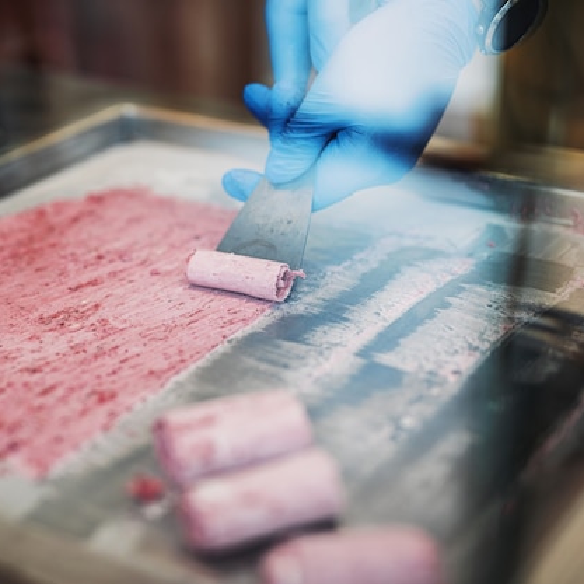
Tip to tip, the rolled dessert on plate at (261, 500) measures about 0.065m.
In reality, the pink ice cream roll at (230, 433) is 0.029m wide.
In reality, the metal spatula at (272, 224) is 0.055m wide.
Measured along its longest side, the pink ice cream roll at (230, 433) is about 0.063m.
